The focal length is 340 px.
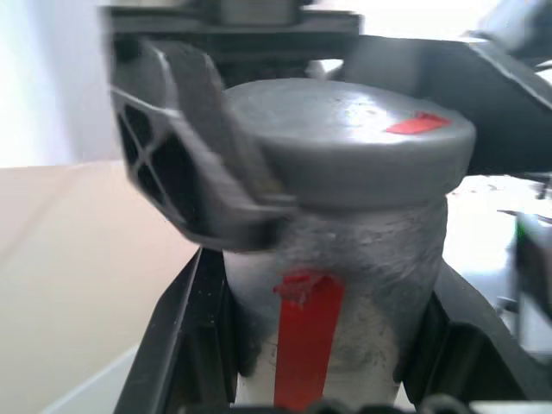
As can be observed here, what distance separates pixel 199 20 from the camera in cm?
9.0

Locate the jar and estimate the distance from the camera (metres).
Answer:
[335,319], 0.057 metres

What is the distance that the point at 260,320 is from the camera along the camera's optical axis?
61mm

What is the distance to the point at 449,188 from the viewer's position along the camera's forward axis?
0.182ft

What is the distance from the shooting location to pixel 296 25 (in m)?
0.10

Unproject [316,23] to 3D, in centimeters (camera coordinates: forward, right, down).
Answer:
(9.9, 1.2, -5.4)

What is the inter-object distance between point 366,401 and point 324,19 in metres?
0.10

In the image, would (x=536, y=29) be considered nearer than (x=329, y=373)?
No

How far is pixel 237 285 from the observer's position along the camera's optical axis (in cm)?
6.2

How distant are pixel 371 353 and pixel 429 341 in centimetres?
1.2

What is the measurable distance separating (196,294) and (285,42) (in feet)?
0.25

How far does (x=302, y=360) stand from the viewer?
0.06 metres

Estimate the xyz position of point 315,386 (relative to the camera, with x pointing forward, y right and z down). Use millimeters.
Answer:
(64, 7, 34)

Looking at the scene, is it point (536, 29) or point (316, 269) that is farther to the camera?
point (536, 29)

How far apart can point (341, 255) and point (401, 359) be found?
0.03m

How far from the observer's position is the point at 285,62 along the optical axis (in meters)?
0.10

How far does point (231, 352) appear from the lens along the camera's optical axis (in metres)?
0.07
